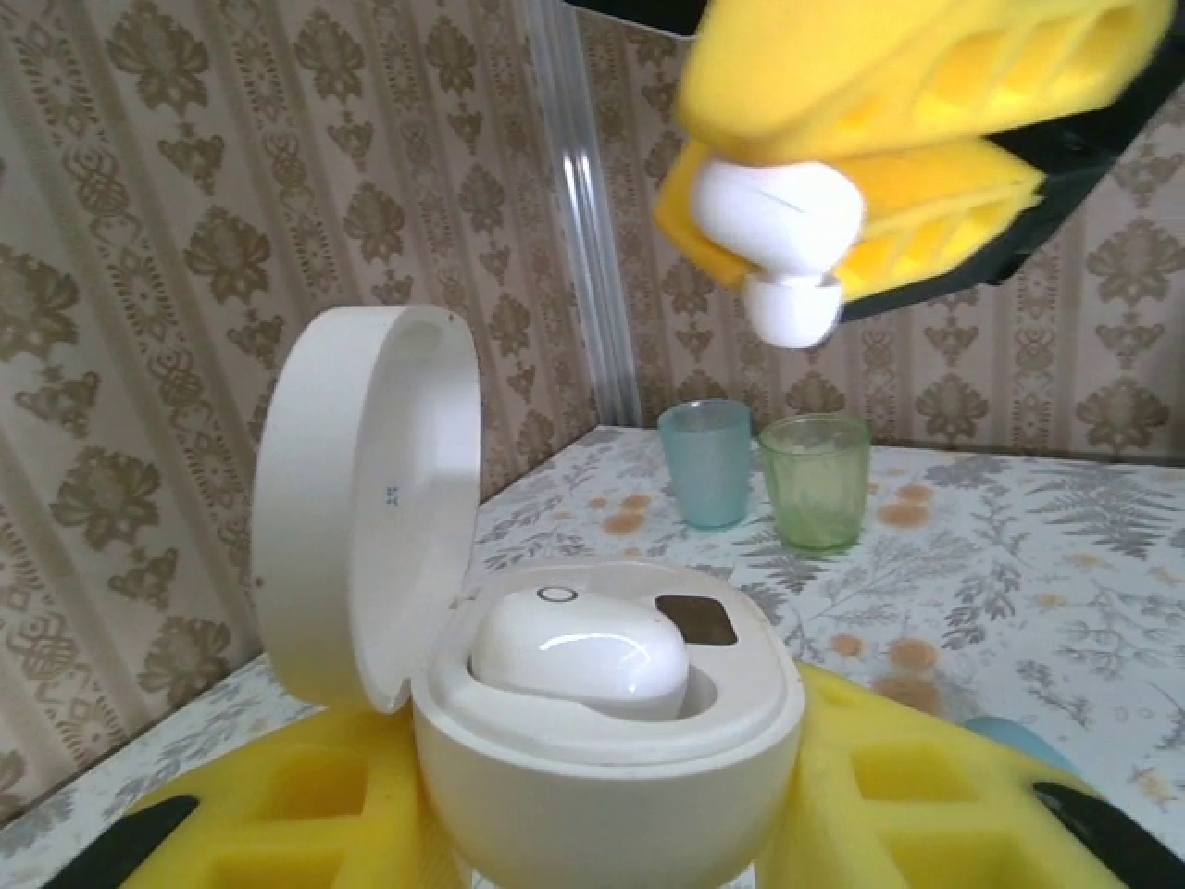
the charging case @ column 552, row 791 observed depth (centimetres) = 5.6
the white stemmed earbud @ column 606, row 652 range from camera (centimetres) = 6.4
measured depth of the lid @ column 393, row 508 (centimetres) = 7.8
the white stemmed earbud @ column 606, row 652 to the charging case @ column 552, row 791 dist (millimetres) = 13
